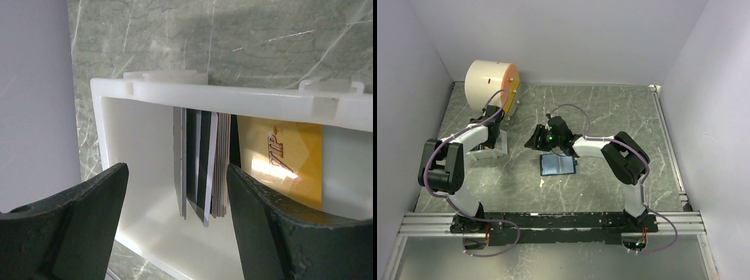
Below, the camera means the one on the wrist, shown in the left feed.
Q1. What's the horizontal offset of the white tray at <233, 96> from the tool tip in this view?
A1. right 1.8 centimeters

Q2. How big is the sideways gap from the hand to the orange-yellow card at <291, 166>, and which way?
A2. right 6.3 centimeters

